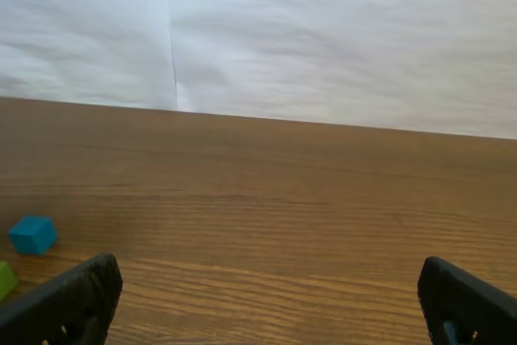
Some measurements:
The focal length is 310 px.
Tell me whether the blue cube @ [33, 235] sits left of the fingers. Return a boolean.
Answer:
True
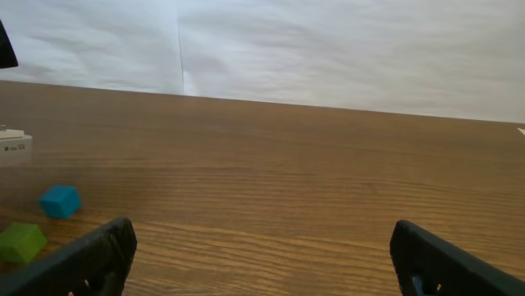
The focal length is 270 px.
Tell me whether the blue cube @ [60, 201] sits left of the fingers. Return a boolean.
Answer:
True
